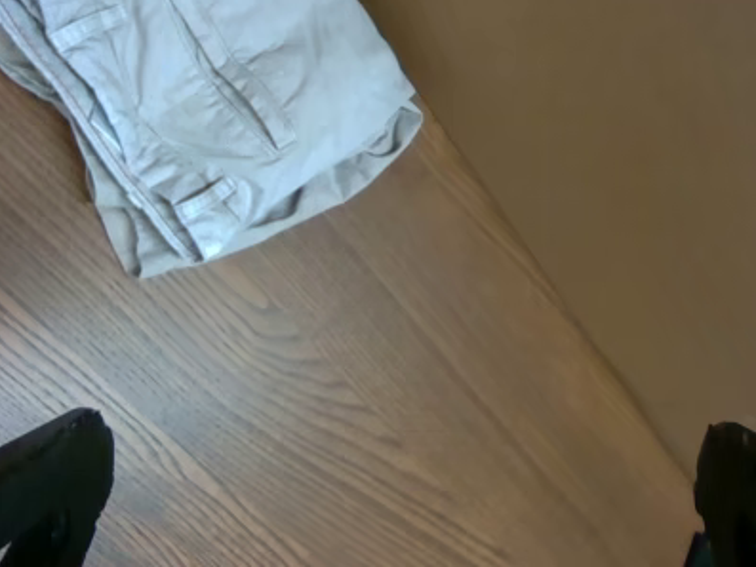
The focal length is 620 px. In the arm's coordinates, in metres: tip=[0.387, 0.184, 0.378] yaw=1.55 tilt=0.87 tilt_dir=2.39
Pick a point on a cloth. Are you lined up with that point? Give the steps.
Cloth: at (170, 16)
Going straight down, the gripper lands at: (31, 342)
Error right in the picture ~ 0.056 m
Error up in the picture ~ 0.221 m
Picture right, in the arm's axes = (cos(yaw), sin(yaw)) = (cos(1.55), sin(1.55)) = (0.021, 1.000)
Picture up, in the arm's axes = (-sin(yaw), cos(yaw)) = (-1.000, 0.021)
Move = error right * picture right + error up * picture up = 0.056 * (0.021, 1.000) + 0.221 * (-1.000, 0.021) = (-0.220, 0.061) m
New position = tip + move = (0.387, 0.184) + (-0.220, 0.061) = (0.167, 0.245) m
Length of the move = sqrt((-0.220)**2 + 0.061**2) = 0.228 m
Lined up (within 0.02 m)? 0.228 >= 0.02, so no
